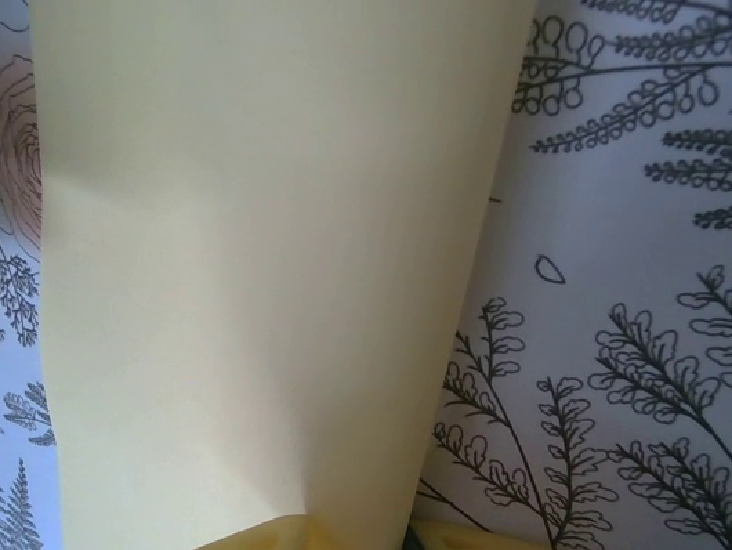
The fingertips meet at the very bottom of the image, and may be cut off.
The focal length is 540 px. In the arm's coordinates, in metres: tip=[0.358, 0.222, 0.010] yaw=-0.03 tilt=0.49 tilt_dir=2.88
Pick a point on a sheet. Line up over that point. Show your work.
Sheet: pixel (258, 277)
Spot straight below the gripper: (364, 536)
Error right in the image ≈ -0.016 m
Error up in the image ≈ 0.046 m
Image right, in the arm's axes = (cos(yaw), sin(yaw)) = (cos(-0.03), sin(-0.03)) = (1.000, -0.030)
Image up, in the arm's axes = (-sin(yaw), cos(yaw)) = (0.030, 1.000)
Move = error right × image right + error up × image up = -0.016 × (1.000, -0.030) + 0.046 × (0.030, 1.000) = (-0.015, 0.046) m
Goal = tip + move = (0.358, 0.222) + (-0.015, 0.046) = (0.343, 0.268) m
Length of the move = √((-0.015)² + 0.046²) = 0.048 m
Lined up before the move (within 0.02 m)? 0.048 ≥ 0.02, so no
